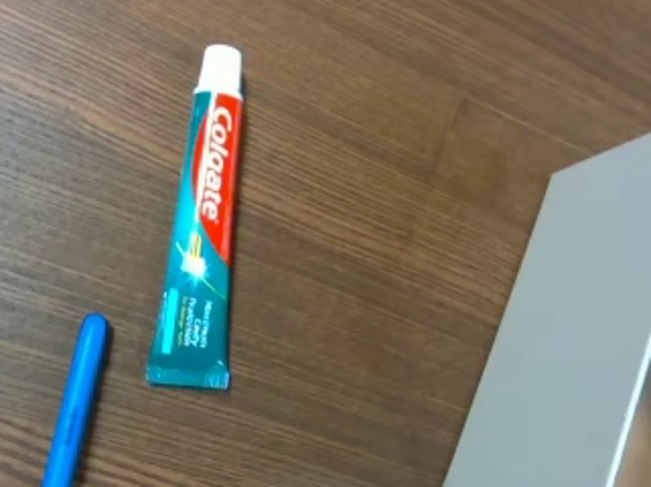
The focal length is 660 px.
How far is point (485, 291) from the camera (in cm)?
32.4
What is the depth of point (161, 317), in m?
0.271
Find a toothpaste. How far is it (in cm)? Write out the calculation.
Pixel: (189, 345)
Edges: (186, 385), (241, 59)
Apparent size = √((241 - 186)² + (385 - 59)²) = 331 px
Actual size ≈ 14.1 cm
Depth = focal length · actual size / apparent size = 660 · 14.1 / 331 = 28.1 cm
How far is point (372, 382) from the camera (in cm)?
30.3
